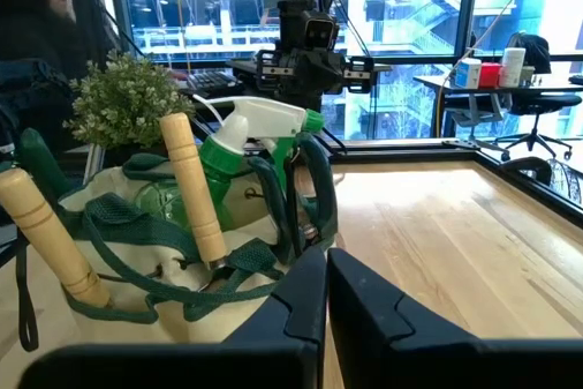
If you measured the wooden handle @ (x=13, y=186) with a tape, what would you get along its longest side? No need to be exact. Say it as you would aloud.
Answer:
nine centimetres
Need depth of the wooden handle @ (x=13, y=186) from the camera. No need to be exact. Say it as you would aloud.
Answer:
eighteen centimetres
